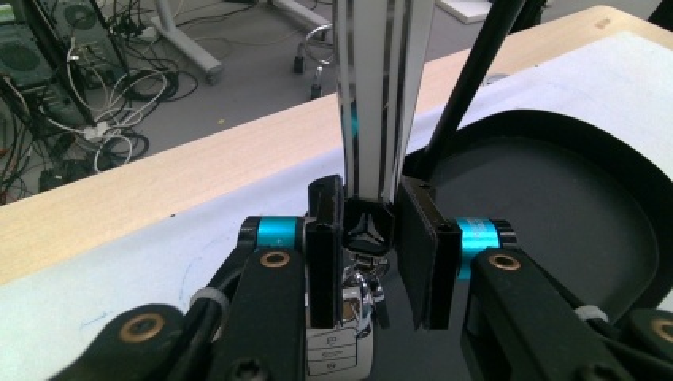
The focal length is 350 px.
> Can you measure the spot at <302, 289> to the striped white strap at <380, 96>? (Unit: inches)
About 1.8 in.
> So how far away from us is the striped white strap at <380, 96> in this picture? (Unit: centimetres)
About 7.8 cm.
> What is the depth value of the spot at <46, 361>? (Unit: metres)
About 0.174 m.
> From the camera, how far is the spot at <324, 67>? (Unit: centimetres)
About 151.9 cm.
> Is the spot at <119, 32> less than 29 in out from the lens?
No.
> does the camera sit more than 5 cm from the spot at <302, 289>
Yes.
